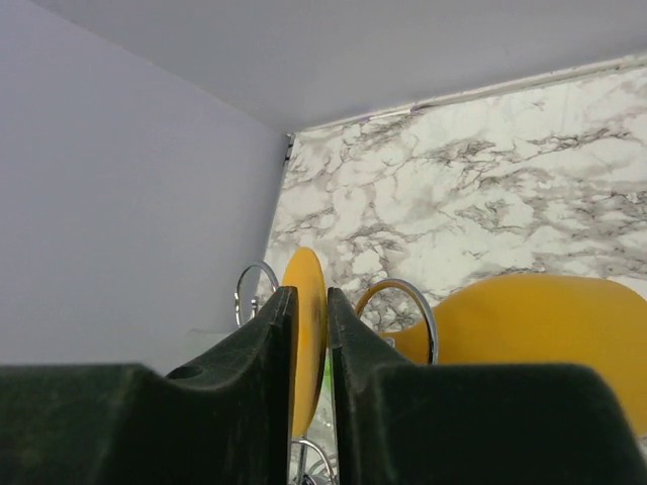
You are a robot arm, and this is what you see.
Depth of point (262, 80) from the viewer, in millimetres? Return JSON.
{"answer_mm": 673}

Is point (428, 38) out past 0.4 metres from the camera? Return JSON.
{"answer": true}

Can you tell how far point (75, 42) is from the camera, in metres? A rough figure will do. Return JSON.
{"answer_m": 0.61}

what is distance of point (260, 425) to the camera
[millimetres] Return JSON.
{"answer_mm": 71}

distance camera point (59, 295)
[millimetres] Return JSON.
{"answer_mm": 610}

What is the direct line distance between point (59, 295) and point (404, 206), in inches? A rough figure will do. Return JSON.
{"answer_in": 22}

